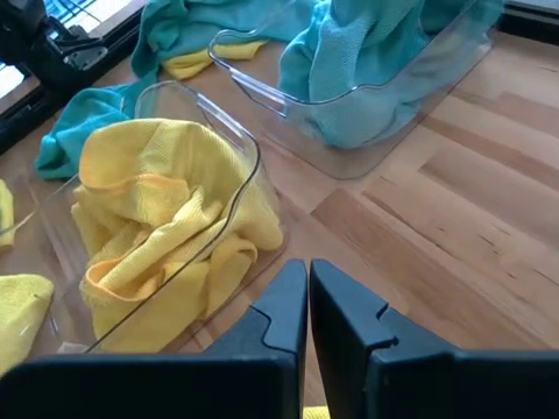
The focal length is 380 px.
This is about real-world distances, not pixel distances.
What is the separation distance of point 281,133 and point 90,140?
0.189 metres

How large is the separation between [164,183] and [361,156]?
0.183 metres

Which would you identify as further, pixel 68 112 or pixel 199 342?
pixel 68 112

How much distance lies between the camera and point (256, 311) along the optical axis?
7.2cm

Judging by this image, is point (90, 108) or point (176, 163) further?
point (90, 108)

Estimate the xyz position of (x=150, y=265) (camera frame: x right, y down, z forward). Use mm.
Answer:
(-87, 38, 253)

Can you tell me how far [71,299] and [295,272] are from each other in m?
0.362

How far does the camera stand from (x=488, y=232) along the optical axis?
283 millimetres

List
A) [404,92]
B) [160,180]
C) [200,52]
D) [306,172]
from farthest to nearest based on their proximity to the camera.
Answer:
[200,52] → [306,172] → [404,92] → [160,180]

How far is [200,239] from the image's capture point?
269 millimetres

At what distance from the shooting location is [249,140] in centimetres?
26.4

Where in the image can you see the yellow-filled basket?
(233, 151)

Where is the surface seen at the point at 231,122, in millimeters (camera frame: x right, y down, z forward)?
(-36, -65, 281)

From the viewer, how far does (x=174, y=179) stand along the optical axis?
29.0 cm

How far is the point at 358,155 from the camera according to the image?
361 millimetres

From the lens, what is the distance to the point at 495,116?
33.5cm

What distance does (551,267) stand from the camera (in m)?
0.257

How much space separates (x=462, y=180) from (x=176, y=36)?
416 millimetres
